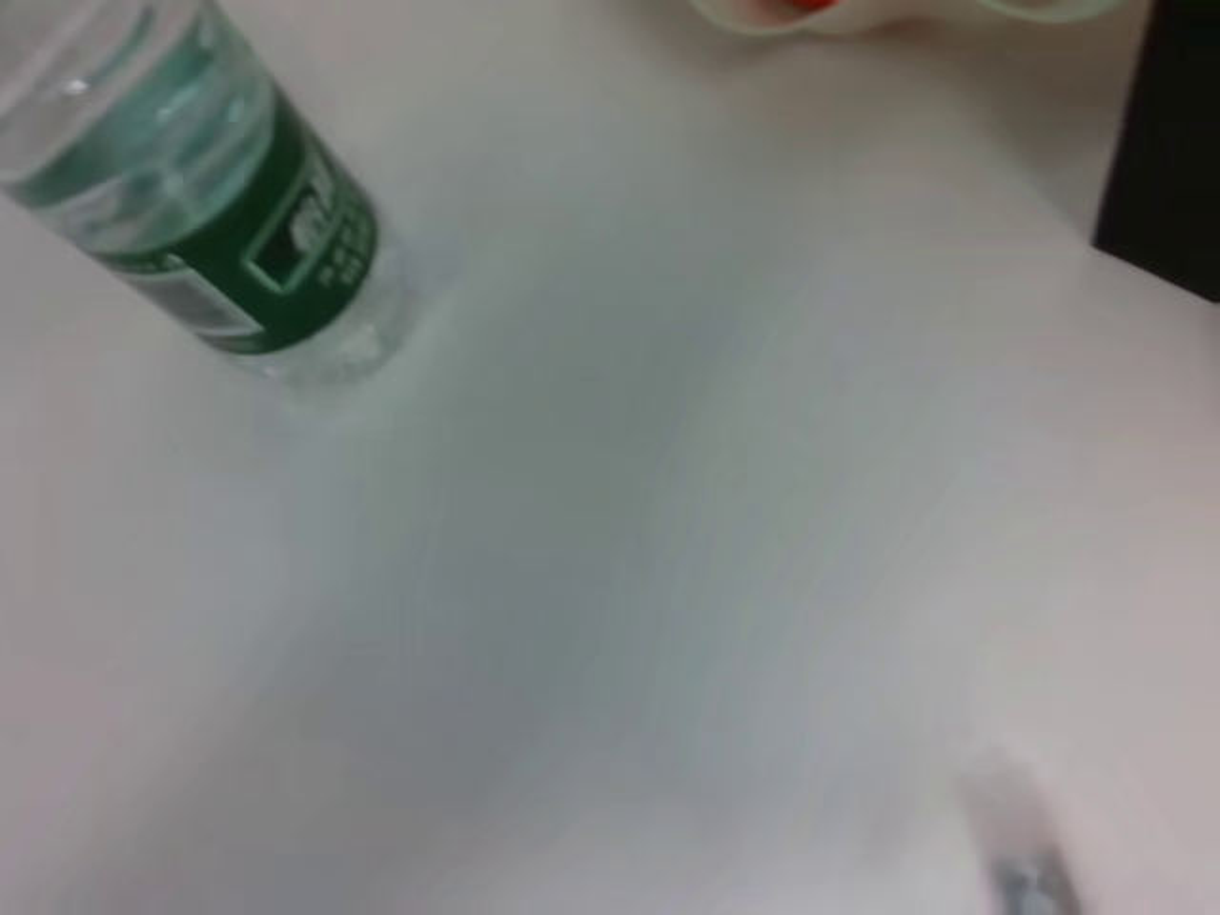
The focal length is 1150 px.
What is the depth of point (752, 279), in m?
0.305
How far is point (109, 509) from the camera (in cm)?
32.9
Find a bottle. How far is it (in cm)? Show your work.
Pixel: (155, 143)
Edge pixels: (122, 276), (270, 77)
Apparent size = √((270 - 122)² + (276 - 77)²) = 248 px
True size ≈ 5.6 cm
Distance from the camera = focal length × true size / apparent size = 1150 × 5.6 / 248 = 26.0 cm
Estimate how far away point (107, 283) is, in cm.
35.9
